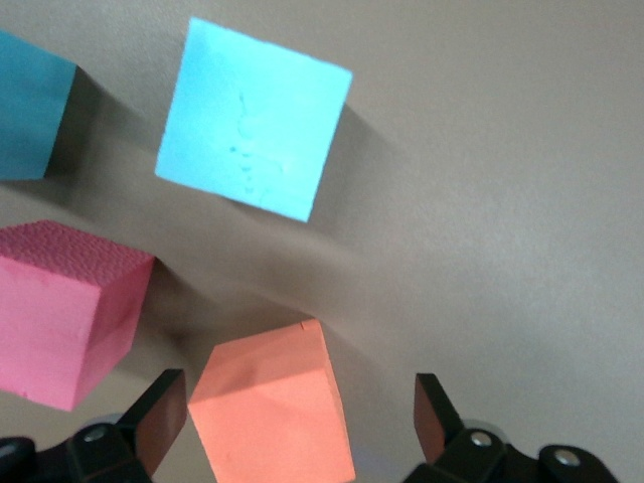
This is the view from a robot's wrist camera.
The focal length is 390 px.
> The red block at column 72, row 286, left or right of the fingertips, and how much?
0.091 m left
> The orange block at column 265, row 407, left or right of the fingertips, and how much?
0.016 m left
